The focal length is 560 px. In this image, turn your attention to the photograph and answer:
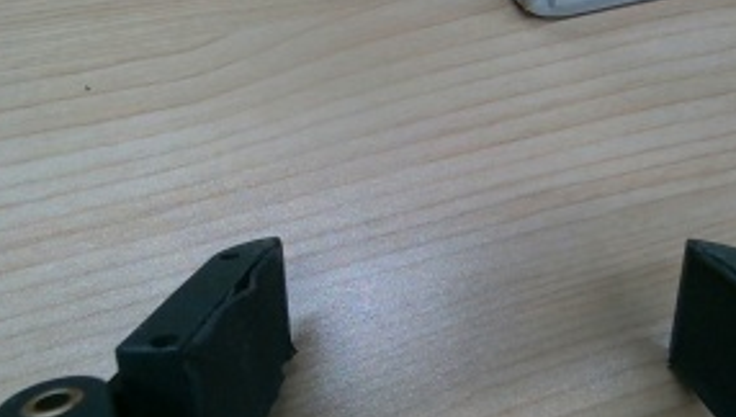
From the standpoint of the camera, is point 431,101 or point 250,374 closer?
point 250,374

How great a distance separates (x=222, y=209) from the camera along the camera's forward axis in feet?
0.403

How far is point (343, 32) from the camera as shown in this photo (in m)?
0.150

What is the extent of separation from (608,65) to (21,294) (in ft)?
0.462

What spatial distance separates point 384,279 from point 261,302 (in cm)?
3.6

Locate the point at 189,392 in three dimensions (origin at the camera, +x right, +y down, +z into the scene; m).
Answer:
(-0.020, 0.020, 0.063)

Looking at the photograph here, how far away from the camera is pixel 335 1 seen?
15.7cm

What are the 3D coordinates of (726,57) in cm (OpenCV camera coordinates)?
(9.2, -3.9, 13.6)

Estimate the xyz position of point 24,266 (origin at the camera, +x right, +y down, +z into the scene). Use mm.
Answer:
(-69, 12, 119)

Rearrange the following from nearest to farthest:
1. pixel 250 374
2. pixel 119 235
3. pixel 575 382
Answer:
pixel 250 374, pixel 575 382, pixel 119 235

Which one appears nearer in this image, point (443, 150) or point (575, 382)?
point (575, 382)

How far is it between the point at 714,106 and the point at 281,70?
0.349 feet

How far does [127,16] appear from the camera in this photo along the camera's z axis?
159mm

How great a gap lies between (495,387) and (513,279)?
0.022m

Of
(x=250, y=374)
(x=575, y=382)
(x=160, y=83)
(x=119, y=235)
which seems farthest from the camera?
(x=160, y=83)

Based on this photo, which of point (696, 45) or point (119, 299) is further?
point (696, 45)

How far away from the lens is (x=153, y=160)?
0.131 m

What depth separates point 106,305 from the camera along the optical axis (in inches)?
4.44

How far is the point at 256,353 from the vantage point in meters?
0.078

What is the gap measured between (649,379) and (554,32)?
3.62 inches

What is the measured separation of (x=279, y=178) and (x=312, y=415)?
0.052m

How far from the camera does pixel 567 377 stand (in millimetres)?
97

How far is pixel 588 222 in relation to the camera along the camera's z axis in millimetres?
114
